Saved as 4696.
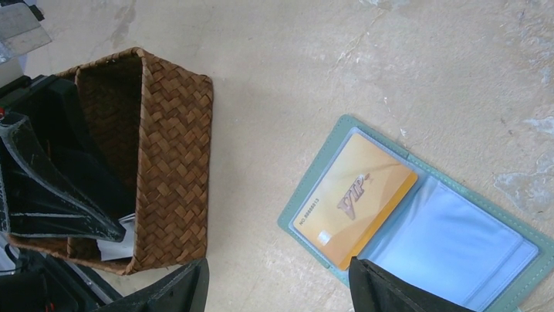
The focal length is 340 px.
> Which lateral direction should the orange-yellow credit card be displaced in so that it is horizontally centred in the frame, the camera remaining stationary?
left
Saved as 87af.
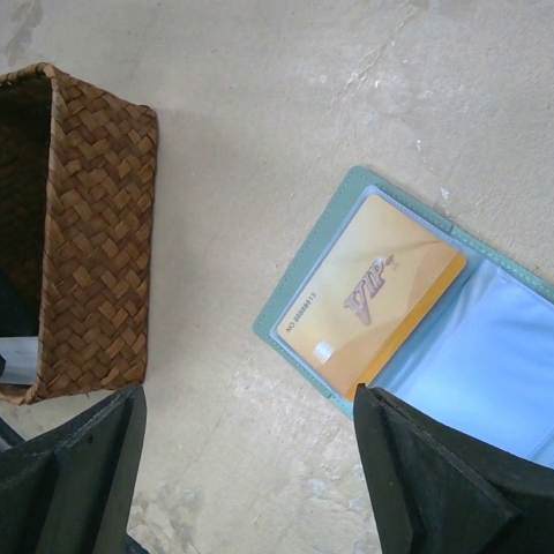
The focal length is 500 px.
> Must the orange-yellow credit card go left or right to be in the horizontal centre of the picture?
left
